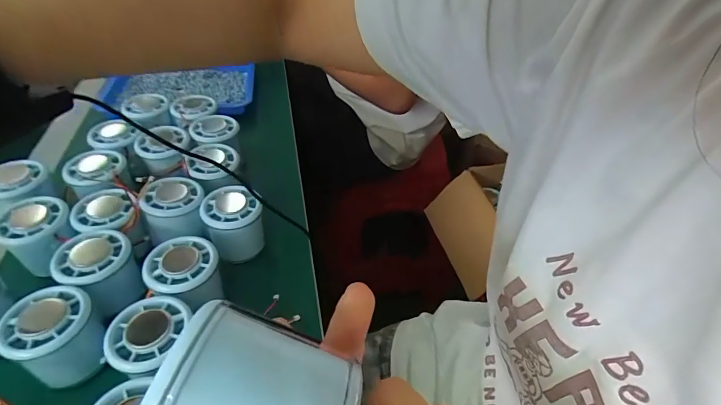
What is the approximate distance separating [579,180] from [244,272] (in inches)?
13.15

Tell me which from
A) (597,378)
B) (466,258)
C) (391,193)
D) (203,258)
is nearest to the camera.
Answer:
(597,378)

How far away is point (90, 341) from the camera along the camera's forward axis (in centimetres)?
31.1

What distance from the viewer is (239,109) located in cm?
60.1

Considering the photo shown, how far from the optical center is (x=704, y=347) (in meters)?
0.178

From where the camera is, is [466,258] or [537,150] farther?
[466,258]

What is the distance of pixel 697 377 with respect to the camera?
0.182m

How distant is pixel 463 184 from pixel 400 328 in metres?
0.286

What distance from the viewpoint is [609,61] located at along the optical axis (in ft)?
0.616

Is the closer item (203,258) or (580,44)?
(580,44)

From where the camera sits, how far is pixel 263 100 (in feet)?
2.010

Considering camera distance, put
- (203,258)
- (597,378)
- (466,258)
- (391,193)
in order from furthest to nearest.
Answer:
1. (391,193)
2. (466,258)
3. (203,258)
4. (597,378)

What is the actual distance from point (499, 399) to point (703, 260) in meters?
0.208

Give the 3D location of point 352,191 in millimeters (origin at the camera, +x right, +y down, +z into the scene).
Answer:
(-16, -23, 817)

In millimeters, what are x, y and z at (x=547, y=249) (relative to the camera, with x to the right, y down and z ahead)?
(115, 29, 247)

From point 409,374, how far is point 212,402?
1.248 feet

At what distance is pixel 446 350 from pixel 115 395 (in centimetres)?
30.5

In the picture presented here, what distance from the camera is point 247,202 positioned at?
387mm

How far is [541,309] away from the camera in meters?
0.251

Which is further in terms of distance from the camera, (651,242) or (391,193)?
(391,193)

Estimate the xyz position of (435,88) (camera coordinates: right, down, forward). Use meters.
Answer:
(0.051, -0.078, 0.271)

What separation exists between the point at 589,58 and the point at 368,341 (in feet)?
1.379

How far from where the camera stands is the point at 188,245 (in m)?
0.345
